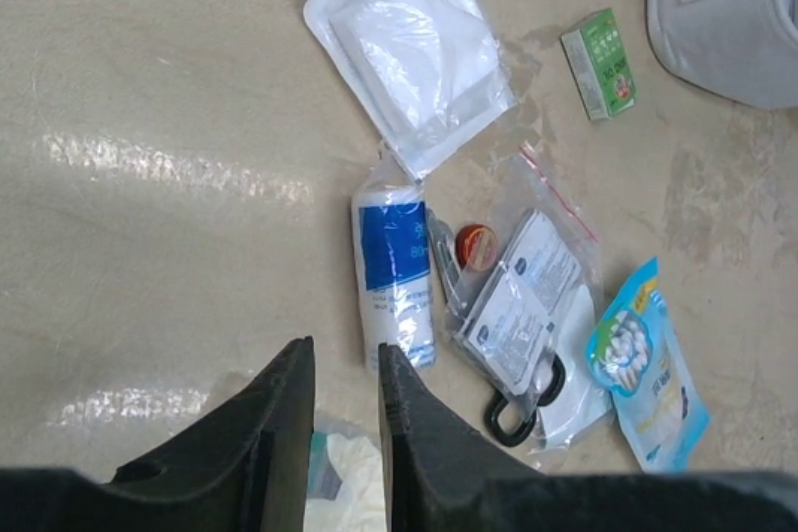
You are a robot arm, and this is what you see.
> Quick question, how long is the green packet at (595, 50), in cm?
5.9 cm.
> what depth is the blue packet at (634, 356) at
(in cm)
37.2 cm.
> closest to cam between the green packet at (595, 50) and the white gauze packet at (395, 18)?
The white gauze packet.
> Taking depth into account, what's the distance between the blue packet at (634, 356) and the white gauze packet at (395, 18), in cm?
25.8 cm.
